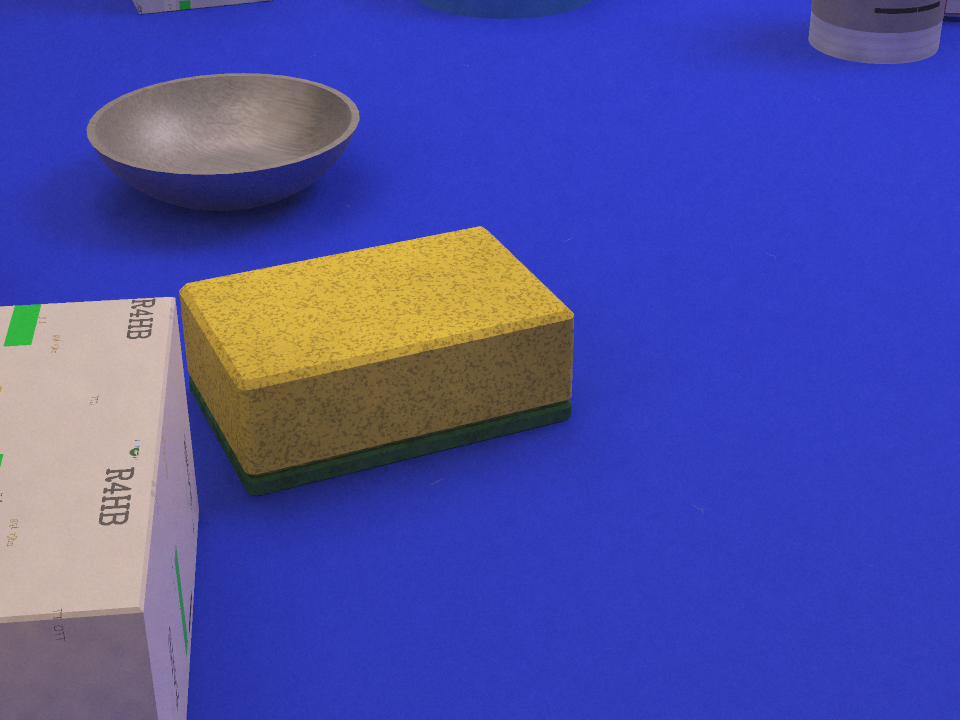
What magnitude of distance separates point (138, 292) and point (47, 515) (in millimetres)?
237

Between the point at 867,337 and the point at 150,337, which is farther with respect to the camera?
the point at 867,337

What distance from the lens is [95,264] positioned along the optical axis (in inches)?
22.59

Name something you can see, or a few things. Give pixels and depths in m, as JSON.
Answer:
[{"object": "bowl", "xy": [224, 138], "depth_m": 0.657}]

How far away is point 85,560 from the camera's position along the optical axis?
313 millimetres

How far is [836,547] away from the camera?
42.8 cm

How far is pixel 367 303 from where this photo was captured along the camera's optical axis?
1.537ft

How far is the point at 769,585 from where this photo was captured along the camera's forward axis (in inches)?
16.29

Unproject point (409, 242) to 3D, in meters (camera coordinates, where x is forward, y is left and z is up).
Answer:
(0.503, 0.022, 0.037)

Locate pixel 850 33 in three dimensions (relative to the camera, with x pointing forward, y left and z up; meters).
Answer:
(0.748, -0.173, 0.152)

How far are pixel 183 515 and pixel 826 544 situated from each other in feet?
0.56

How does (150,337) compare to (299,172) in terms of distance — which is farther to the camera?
(299,172)

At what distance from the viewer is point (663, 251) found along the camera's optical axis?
58.1 cm

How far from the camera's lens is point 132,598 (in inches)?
11.93

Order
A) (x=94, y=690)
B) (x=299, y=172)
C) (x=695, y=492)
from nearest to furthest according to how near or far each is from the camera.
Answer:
(x=94, y=690)
(x=695, y=492)
(x=299, y=172)

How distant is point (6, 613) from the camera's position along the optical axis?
0.982 feet

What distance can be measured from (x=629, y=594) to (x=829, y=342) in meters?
0.15
